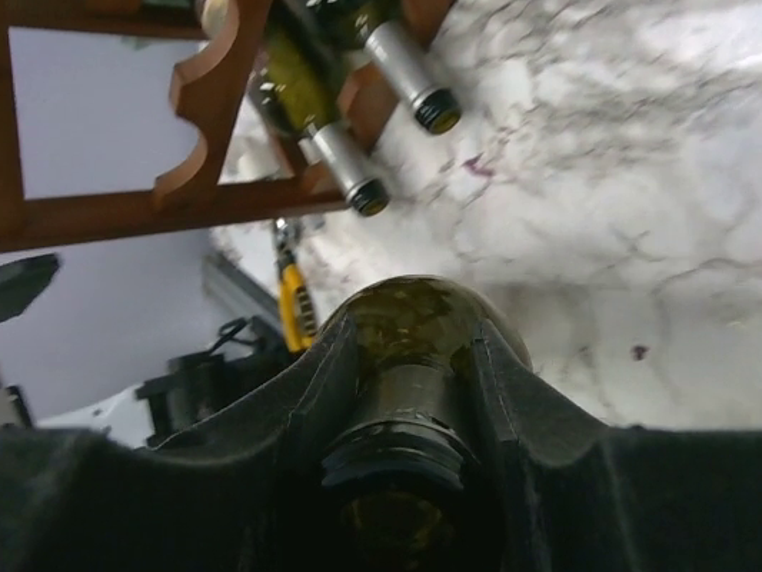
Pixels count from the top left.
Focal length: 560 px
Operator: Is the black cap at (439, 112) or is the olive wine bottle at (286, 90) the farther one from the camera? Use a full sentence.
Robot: Looking at the black cap at (439, 112) and the olive wine bottle at (286, 90), the one further back is the olive wine bottle.
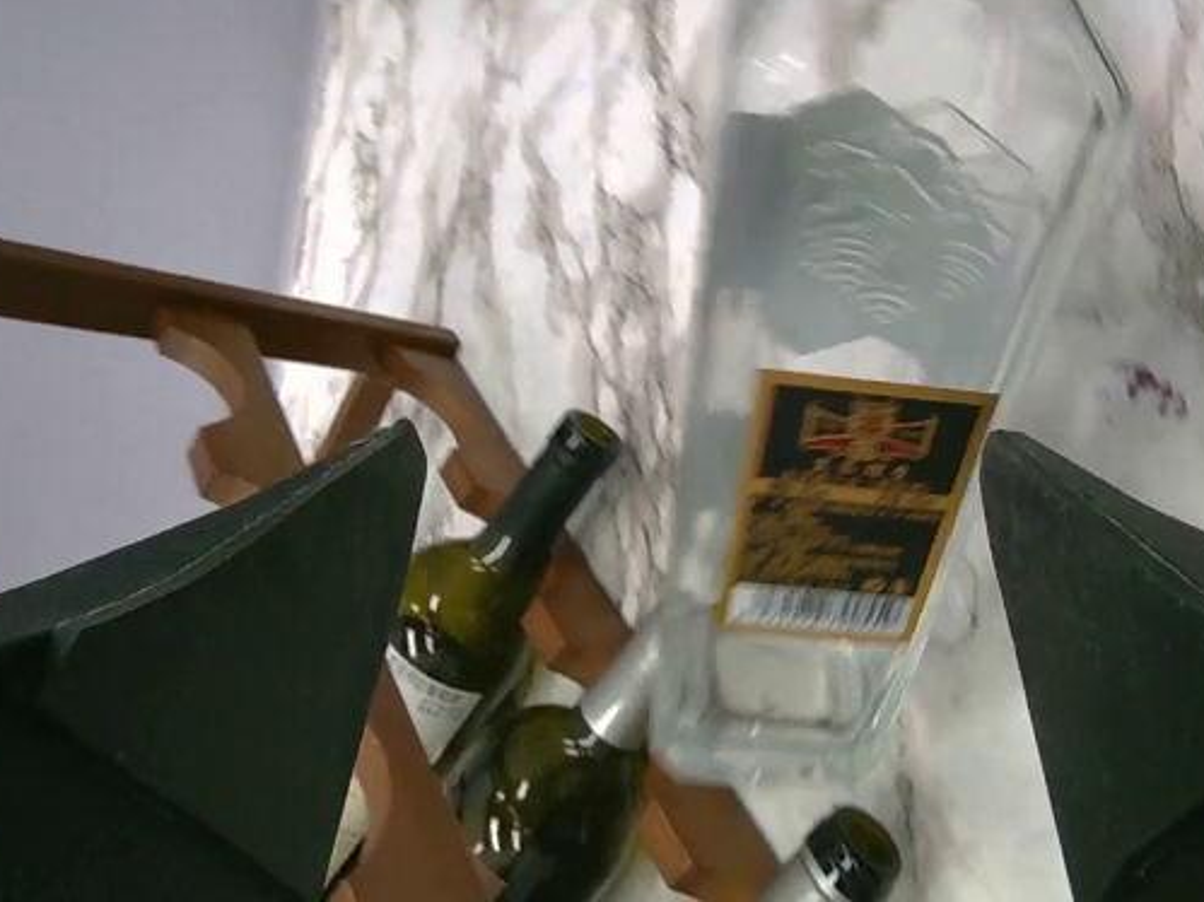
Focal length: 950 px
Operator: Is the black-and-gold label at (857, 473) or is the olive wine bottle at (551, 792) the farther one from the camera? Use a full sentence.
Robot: Looking at the black-and-gold label at (857, 473) and the olive wine bottle at (551, 792), the one further back is the olive wine bottle.
